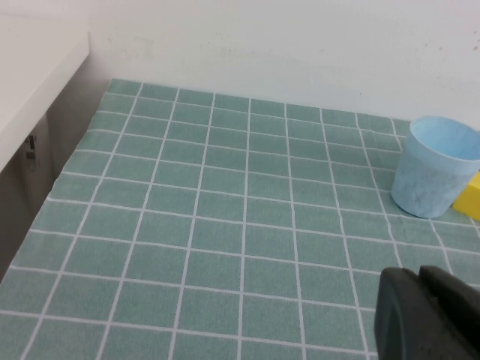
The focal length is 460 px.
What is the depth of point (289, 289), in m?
0.395
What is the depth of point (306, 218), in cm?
47.0
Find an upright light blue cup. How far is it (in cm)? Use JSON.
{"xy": [433, 177], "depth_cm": 47.0}
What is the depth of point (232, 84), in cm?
64.8
